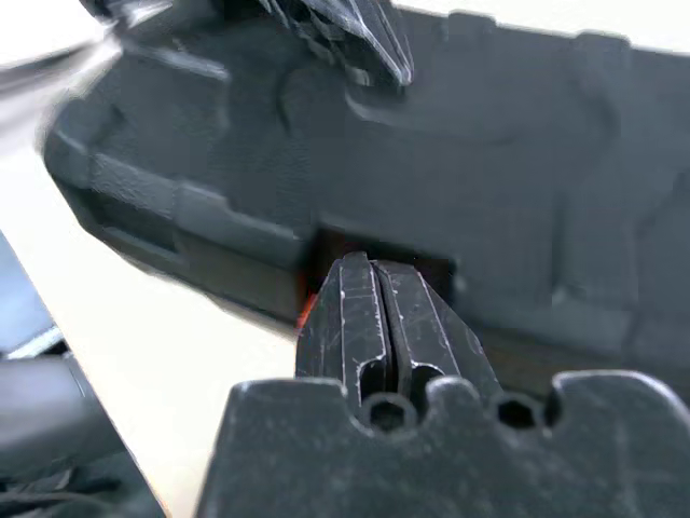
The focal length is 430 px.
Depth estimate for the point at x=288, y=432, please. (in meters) 0.046 meters from the camera.
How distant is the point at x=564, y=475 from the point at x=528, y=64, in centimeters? roughly 14.5 centimeters
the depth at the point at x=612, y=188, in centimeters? Close to 11.8 centimeters.
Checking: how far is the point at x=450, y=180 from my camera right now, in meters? Maybe 0.117 meters.
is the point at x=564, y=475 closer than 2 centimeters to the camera no
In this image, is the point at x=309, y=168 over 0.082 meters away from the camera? yes
